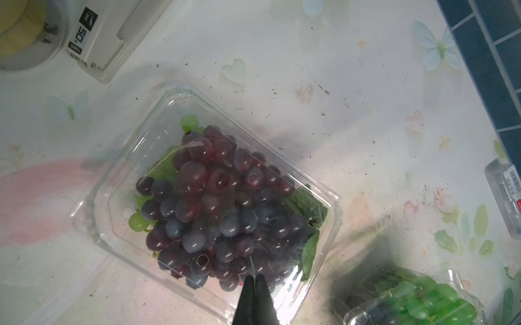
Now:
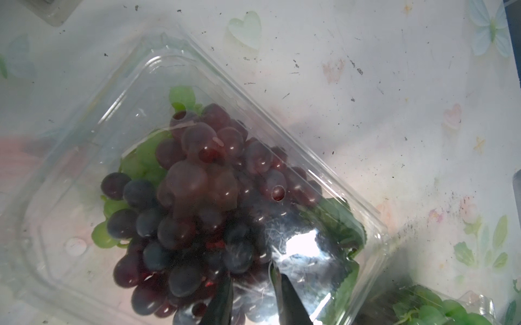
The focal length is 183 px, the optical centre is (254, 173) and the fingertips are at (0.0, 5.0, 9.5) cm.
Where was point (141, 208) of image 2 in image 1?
[163, 198]
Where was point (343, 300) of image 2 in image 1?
[308, 256]
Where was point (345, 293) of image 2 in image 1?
[309, 252]
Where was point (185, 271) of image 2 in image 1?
[193, 236]
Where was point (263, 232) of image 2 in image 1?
[249, 212]
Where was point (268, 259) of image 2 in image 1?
[252, 229]
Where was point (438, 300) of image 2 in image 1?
[414, 277]
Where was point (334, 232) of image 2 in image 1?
[303, 211]
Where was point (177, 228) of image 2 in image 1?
[187, 207]
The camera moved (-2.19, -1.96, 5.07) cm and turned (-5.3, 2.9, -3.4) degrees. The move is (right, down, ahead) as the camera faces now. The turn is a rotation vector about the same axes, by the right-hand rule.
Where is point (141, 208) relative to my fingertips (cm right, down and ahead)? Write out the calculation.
Same point in image 1: (163, 198)
Lens distortion: small
Corrected for the turn = (163, 198) rotated by (5.3, -2.9, 3.4) degrees = (151, 176)
Disparity in y = 176 - 208 = -32 px
Pixels from centre = 176 - 173 = 3 px
Depth = (focal length * move down - pixels from centre * move ahead) / disparity = (183 * (-1.96) - 3 * 5.07) / (-32) = (-358.68 - 15.21) / (-32) = -373.89 / (-32) = 11.7 cm
Right of the camera = (x - centre x) * depth / focal length = (141 - 254) * 11.7 / 183 = -7.2 cm
Down from the camera = (y - centre y) * depth / focal length = (208 - 173) * 11.7 / 183 = 2.2 cm
From the fingertips = (right, down, depth) - fingertips = (-7.2, 2.2, 11.7) - (0.0, 5.0, 9.5) = (-7.2, -2.8, 2.2) cm
If I closed now, would that point be between the fingertips? no
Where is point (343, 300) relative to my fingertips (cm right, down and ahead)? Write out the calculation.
Same point in image 1: (308, 256)
Lens distortion: small
Corrected for the turn = (308, 256) rotated by (5.3, -2.9, 3.4) degrees = (292, 238)
Disparity in y = 238 - 300 = -62 px
Pixels from centre = 238 - 173 = 65 px
Depth = (focal length * move down - pixels from centre * move ahead) / disparity = (183 * (-1.96) - 65 * 5.07) / (-62) = (-358.68 - 329.55) / (-62) = -688.23 / (-62) = 11.1 cm
Right of the camera: about 5.4 cm
Down from the camera: about 7.2 cm
From the fingertips = (right, down, depth) - fingertips = (5.4, 7.2, 11.1) - (0.0, 5.0, 9.5) = (5.4, 2.2, 1.6) cm
If I closed now, would that point be between the fingertips? no
